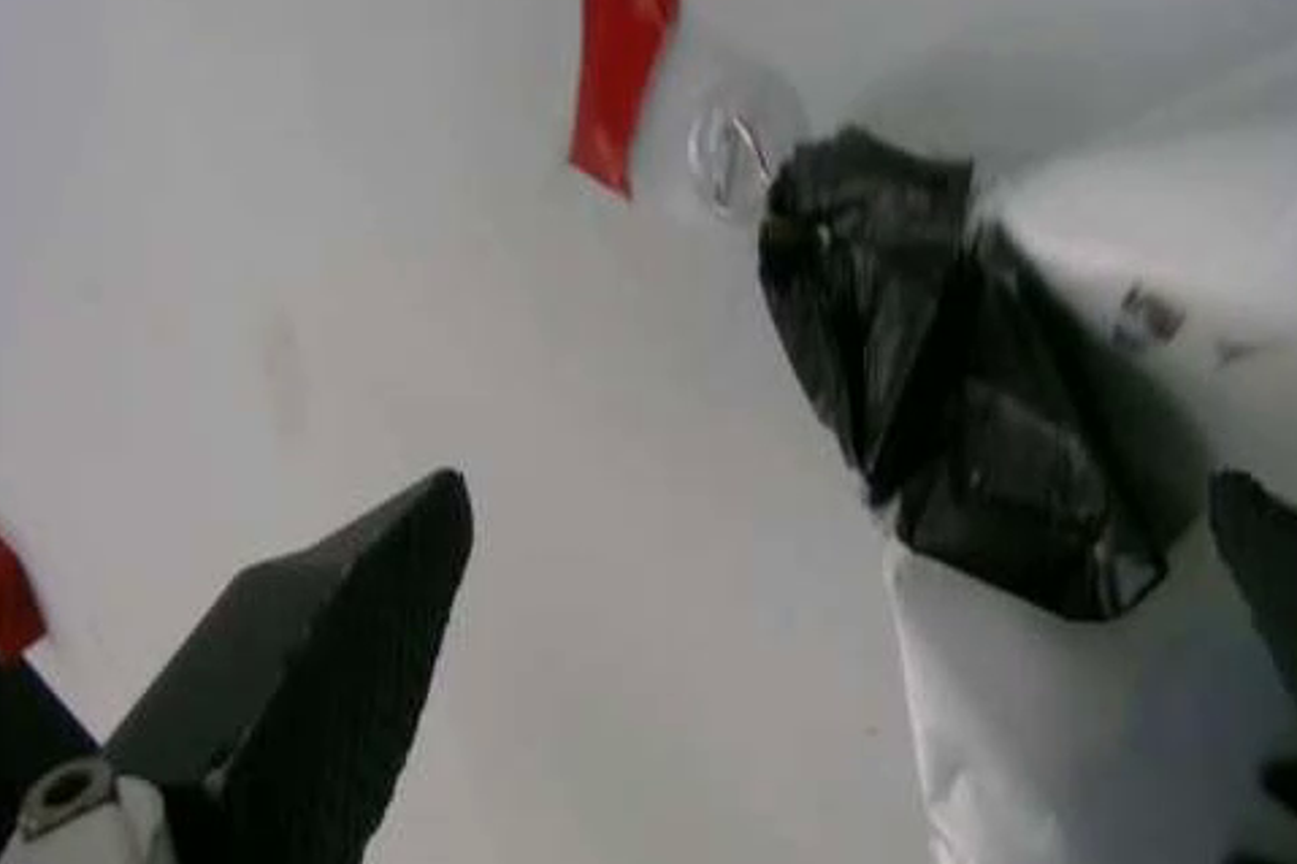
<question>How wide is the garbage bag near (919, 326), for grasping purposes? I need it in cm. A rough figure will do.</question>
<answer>6</answer>
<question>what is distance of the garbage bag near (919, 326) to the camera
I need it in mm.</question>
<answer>204</answer>
